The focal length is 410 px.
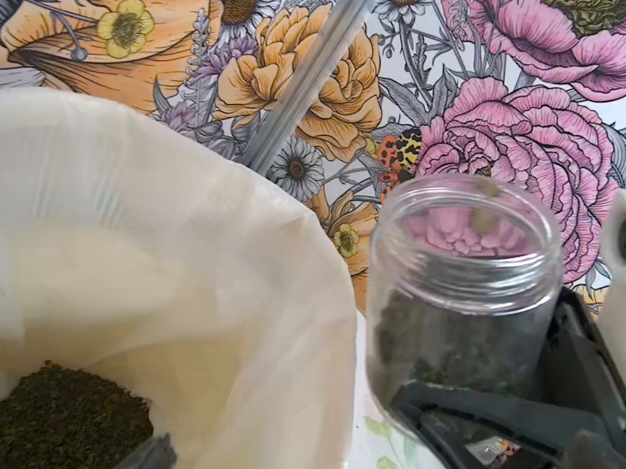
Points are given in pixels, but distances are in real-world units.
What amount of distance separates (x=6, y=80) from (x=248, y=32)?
28.3 cm

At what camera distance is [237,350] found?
1.198 feet

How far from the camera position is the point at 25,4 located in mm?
386

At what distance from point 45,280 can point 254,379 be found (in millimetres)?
184

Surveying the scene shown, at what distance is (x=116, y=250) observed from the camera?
36.5 centimetres

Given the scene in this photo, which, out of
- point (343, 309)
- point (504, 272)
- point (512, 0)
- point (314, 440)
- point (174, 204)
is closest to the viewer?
point (504, 272)

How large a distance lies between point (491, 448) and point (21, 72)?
49.0cm

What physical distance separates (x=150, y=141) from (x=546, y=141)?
534mm

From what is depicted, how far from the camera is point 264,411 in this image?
11.78 inches

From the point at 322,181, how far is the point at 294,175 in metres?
0.066

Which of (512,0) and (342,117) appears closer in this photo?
(512,0)

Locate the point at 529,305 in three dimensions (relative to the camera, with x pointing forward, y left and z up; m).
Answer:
(0.149, -0.085, -0.026)

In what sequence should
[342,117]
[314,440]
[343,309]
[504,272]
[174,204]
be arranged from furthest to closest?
[342,117] → [174,204] → [343,309] → [314,440] → [504,272]

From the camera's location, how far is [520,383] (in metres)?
0.165

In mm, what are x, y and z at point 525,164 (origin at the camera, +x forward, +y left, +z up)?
(589, -332, 102)

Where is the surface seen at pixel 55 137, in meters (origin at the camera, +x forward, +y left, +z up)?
(0.284, 0.157, 0.057)

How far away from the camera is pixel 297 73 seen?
2.433ft

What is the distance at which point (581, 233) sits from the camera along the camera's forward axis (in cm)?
56.9

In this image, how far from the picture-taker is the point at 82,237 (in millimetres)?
352

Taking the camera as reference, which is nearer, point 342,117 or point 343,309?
point 343,309

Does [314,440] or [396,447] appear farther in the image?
[396,447]

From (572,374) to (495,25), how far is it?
554 millimetres

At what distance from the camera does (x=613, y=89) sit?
50.1 cm
